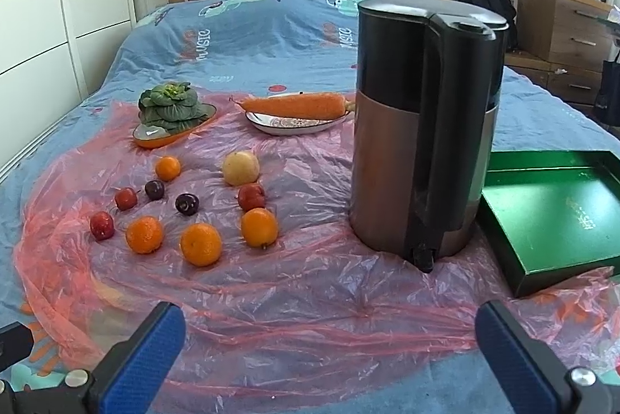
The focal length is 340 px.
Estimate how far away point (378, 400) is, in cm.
21.7
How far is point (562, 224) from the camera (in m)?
0.352
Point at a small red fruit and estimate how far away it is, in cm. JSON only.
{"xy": [100, 222], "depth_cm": 36.1}
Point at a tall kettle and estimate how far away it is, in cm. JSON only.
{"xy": [451, 126], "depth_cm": 19.4}
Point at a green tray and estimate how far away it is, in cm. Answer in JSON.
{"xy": [559, 215], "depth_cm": 36.6}
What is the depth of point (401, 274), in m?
0.304
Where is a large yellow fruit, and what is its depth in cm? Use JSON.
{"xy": [239, 167], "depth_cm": 43.7}
